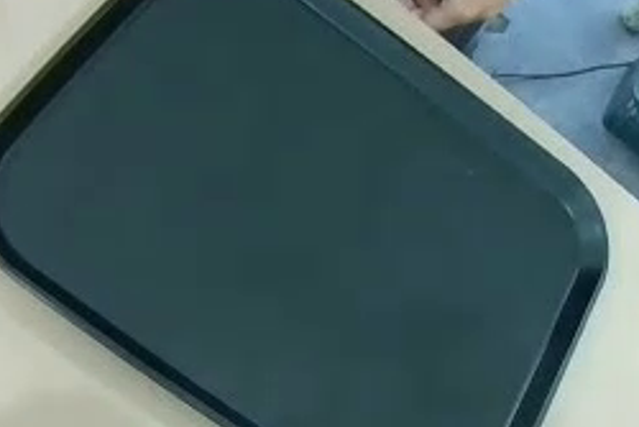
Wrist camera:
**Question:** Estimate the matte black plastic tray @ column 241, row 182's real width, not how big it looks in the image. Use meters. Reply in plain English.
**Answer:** Around 0.346 m across.

